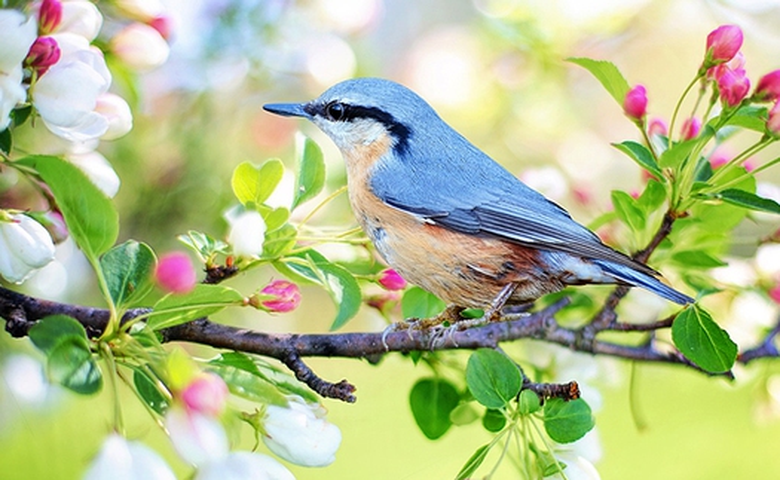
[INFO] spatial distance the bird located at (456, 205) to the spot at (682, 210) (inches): 2.6
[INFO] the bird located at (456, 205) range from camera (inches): 14.8
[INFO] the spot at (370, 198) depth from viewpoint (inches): 14.9
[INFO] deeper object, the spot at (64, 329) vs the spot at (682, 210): spot at (682, 210)
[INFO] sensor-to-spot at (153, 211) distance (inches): 18.9
